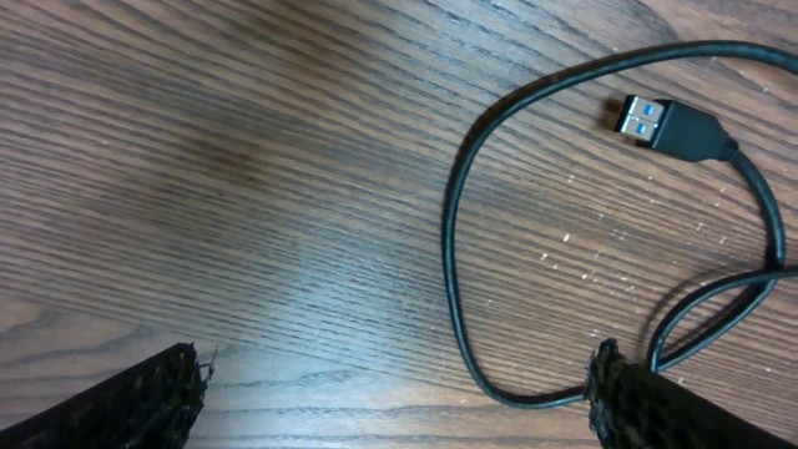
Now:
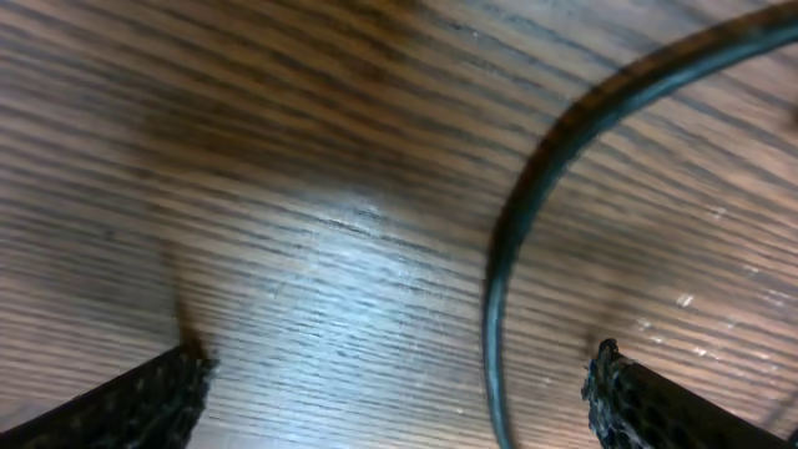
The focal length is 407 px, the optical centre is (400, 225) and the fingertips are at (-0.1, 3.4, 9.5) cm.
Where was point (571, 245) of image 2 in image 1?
[491, 200]
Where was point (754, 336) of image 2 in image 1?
[613, 263]
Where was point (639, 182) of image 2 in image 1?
[522, 160]
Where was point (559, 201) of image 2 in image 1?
[479, 172]
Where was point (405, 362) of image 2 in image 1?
[394, 286]
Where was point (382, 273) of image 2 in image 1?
[379, 220]
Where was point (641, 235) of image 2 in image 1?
[530, 193]
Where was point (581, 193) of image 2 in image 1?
[492, 167]
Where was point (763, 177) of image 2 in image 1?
[591, 157]
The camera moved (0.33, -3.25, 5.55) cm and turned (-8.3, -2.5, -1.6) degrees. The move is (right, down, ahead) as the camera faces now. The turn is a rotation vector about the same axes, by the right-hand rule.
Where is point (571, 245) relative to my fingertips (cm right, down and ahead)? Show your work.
Same point in image 1: (491, 200)
Lens distortion: small
Corrected for the turn = (491, 200) rotated by (8.3, 2.5, 1.6) degrees = (513, 142)
Parallax in y = 142 - 245 = -103 px
Pixels from centre = 142 - 225 = -83 px
Depth = (focal length * move down - pixels from centre * move ahead) / parallax = (407 * (-3.25) - (-83) * 5.55) / (-103) = (-1322.75 - (-460.65)) / (-103) = -862.1 / (-103) = 8.4 cm
Right of the camera = (x - centre x) * depth / focal length = (571 - 400) * 8.4 / 407 = 3.5 cm
Down from the camera = (y - centre y) * depth / focal length = (245 - 225) * 8.4 / 407 = 0.4 cm
From the fingertips = (right, down, depth) - fingertips = (3.5, 0.4, 8.4) - (-0.1, 3.4, 9.5) = (3.6, -3.0, -1.1) cm
If I closed now, would that point be between the fingertips? no
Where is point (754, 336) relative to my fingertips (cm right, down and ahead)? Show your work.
Same point in image 1: (613, 263)
Lens distortion: small
Corrected for the turn = (613, 263) rotated by (8.3, 2.5, 1.6) degrees = (635, 210)
Parallax in y = 210 - 336 = -126 px
Pixels from centre = 210 - 225 = -15 px
Depth = (focal length * move down - pixels from centre * move ahead) / parallax = (407 * (-3.25) - (-15) * 5.55) / (-126) = (-1322.75 - (-83.25)) / (-126) = -1239.5 / (-126) = 9.8 cm
Right of the camera = (x - centre x) * depth / focal length = (754 - 400) * 9.8 / 407 = 8.5 cm
Down from the camera = (y - centre y) * depth / focal length = (336 - 225) * 9.8 / 407 = 2.7 cm
From the fingertips = (right, down, depth) - fingertips = (8.5, 2.7, 9.8) - (-0.1, 3.4, 9.5) = (8.6, -0.7, 0.3) cm
If I closed now, would that point be between the fingertips? no
